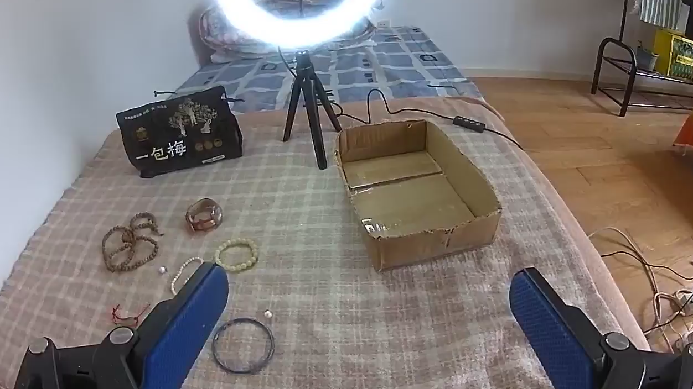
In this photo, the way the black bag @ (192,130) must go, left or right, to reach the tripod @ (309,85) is right.
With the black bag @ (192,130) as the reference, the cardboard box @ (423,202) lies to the right in the picture.
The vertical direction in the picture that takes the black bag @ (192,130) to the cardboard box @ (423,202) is down.
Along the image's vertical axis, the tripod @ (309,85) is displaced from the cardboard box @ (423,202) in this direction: up.
